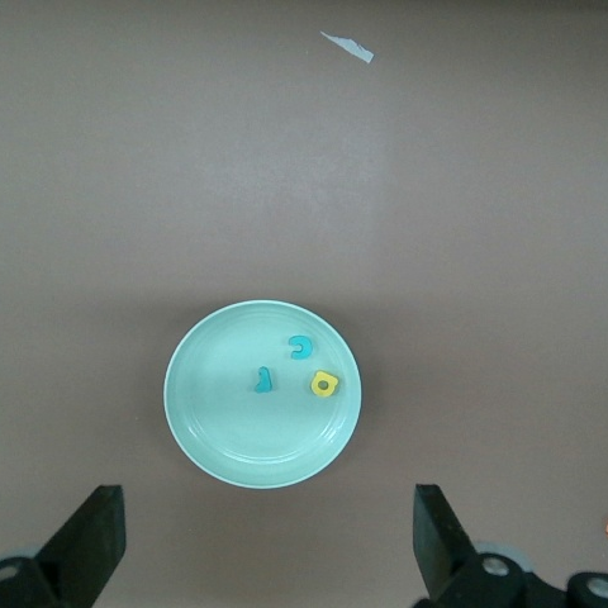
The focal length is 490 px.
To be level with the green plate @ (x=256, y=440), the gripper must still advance 0.35 meters.
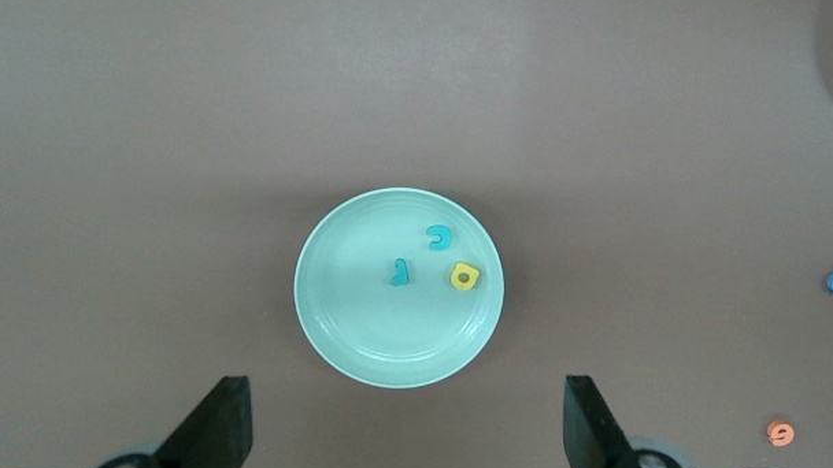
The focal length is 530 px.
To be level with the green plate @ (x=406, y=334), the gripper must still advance 0.35 meters.
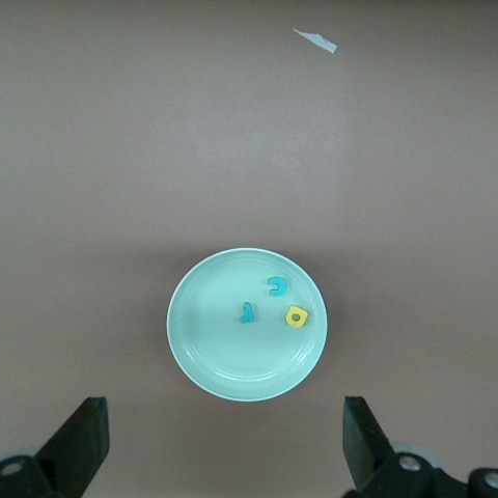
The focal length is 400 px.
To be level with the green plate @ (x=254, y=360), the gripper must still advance 0.35 meters.
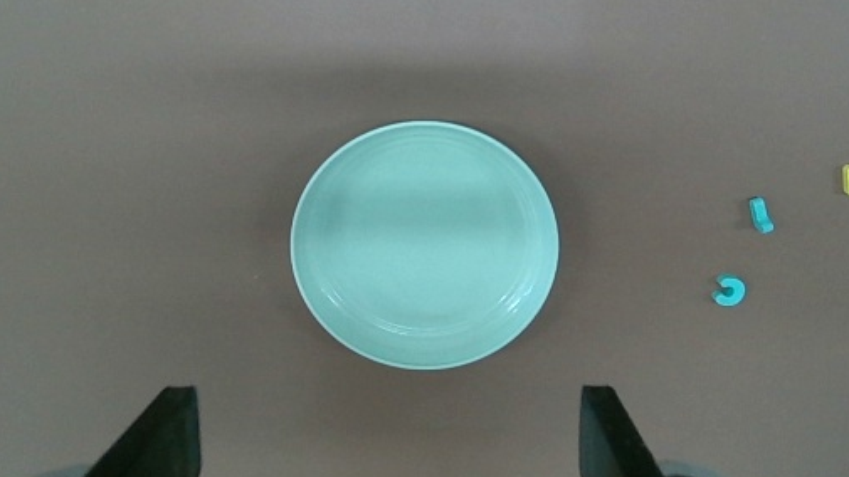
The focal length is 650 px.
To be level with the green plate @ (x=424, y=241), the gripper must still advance 0.33 meters.
